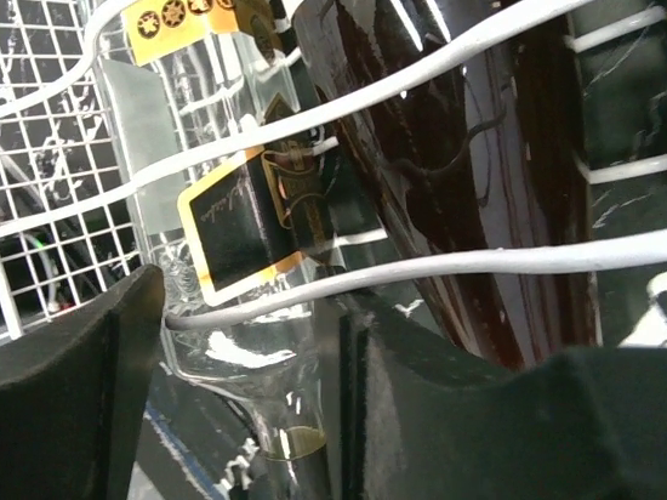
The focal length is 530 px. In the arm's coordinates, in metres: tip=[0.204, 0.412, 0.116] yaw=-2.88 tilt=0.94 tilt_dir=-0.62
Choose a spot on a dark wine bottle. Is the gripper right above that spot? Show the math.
Dark wine bottle: pixel (463, 147)
Going straight down, the gripper lands at: (302, 253)
Gap right in the image ≈ 0.050 m
Gap up in the image ≈ 0.037 m
Image right, in the arm's axes = (cos(yaw), sin(yaw)) = (cos(-2.88), sin(-2.88)) = (-0.966, -0.259)
Image up, in the arm's axes = (-sin(yaw), cos(yaw)) = (0.259, -0.966)
Move = gap right × image right + gap up × image up = 0.050 × (-0.966, -0.259) + 0.037 × (0.259, -0.966) = (-0.039, -0.049) m
Target = tip + move = (0.204, 0.412) + (-0.039, -0.049) = (0.165, 0.363) m
Distance to move = √((-0.039)² + (-0.049)²) = 0.063 m
Lined up (within 0.02 m)? 0.063 ≥ 0.02, so no
